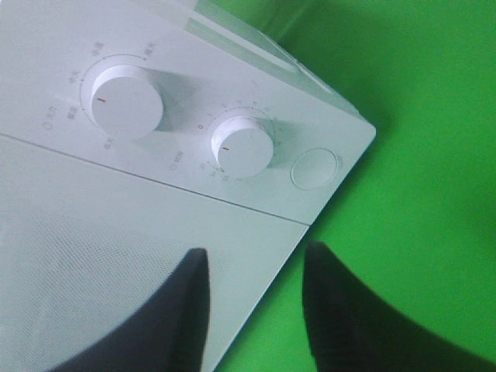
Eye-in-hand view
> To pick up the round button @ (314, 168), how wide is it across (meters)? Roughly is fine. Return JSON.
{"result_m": 0.03}
